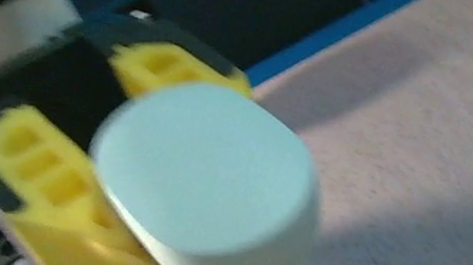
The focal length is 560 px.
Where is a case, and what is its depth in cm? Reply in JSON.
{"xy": [210, 185], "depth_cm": 12.2}
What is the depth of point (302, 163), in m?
0.123
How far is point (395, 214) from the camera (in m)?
0.457
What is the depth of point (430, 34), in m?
0.651
